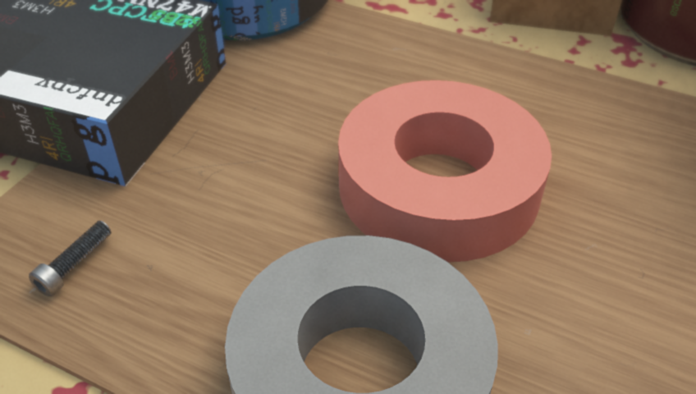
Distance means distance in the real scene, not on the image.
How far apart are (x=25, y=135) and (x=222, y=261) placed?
0.084 meters

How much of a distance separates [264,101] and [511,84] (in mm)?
97

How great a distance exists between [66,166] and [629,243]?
0.616ft

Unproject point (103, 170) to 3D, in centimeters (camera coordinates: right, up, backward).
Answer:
(-8.2, 0.9, -24.6)

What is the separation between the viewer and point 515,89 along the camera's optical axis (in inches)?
11.35

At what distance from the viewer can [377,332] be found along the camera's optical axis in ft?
0.680

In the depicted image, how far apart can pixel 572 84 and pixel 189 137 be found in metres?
0.150

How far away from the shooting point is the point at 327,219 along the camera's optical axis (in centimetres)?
23.8

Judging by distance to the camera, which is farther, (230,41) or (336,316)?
(230,41)

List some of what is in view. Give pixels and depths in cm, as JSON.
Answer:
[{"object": "bolt", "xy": [67, 259], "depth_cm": 21.7}]

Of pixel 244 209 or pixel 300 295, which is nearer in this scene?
pixel 300 295

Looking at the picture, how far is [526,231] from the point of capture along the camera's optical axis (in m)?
0.233

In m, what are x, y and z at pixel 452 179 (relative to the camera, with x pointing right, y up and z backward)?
(0.032, 0.005, -0.224)

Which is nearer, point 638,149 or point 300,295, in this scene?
point 300,295

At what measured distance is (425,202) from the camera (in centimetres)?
21.7

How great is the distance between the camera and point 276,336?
0.183m

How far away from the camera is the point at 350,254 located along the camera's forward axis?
20.3cm

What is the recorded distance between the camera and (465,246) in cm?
22.1
